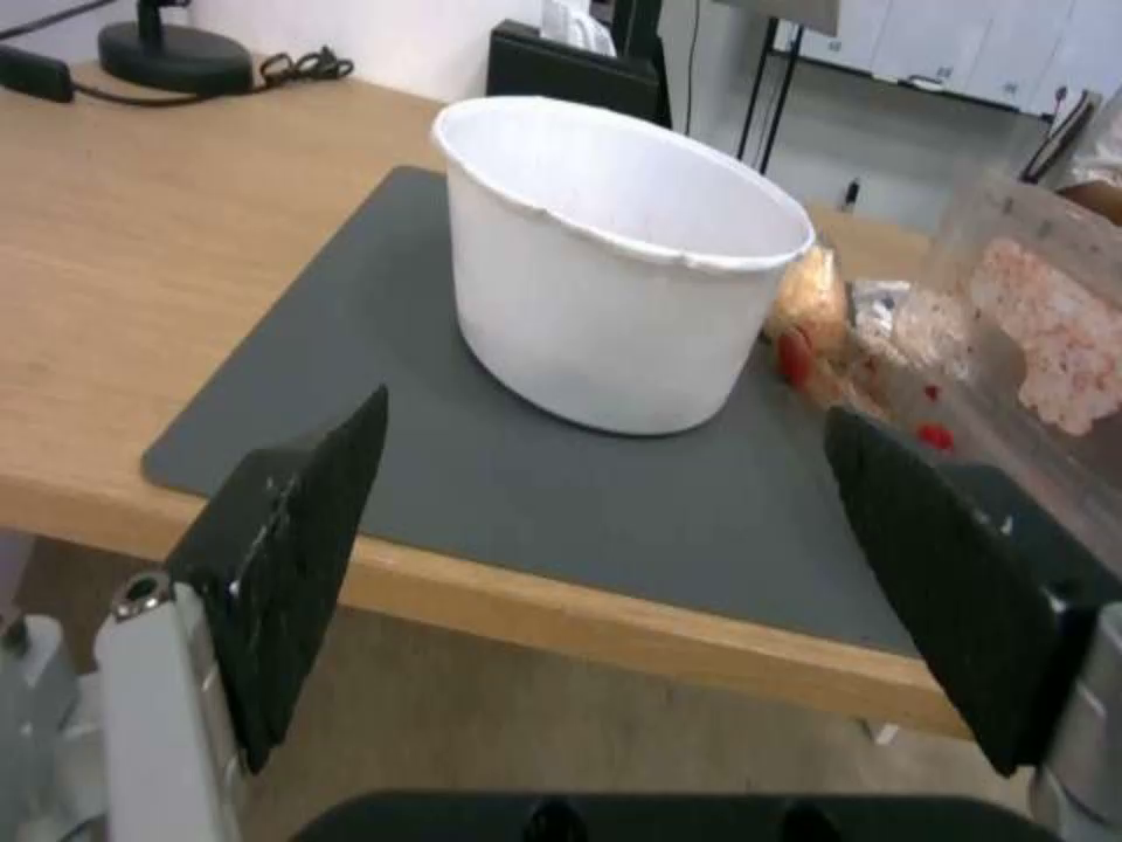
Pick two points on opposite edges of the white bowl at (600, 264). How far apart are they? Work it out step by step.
Real size ≈ 17.7 cm
Edge pixels: (449, 189), (753, 341)
Apparent size = √((753 − 449)² + (341 − 189)²) = 340 px
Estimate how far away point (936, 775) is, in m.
1.166
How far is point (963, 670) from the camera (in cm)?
9.0
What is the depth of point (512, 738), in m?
1.070
